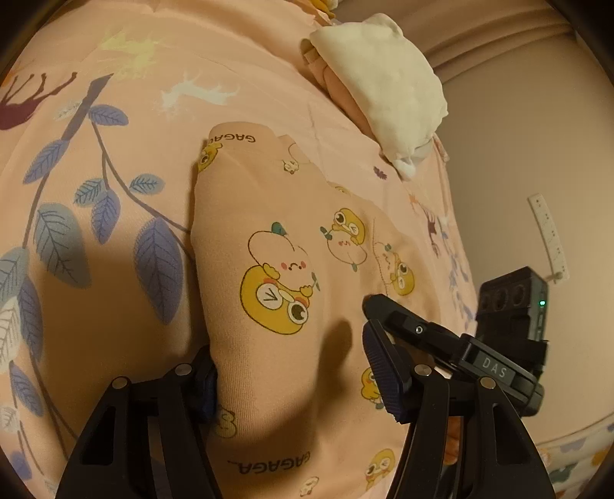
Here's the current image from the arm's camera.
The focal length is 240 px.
### Tell me the distance between the camera and the pink bedspread at pixel (115, 292). (in cm)
7.3

### Guess how far the surface at (377, 95) is from the lens. (in cm)
27.0

### What's the camera's distance to the surface at (367, 138), in cm?
31.6

### What is the direct line distance between the pink bedspread at pixel (115, 292) and the surface at (367, 138), in cm?
35.9

### From this vantage point, how far off is the surface at (477, 168), in cm?
87.0

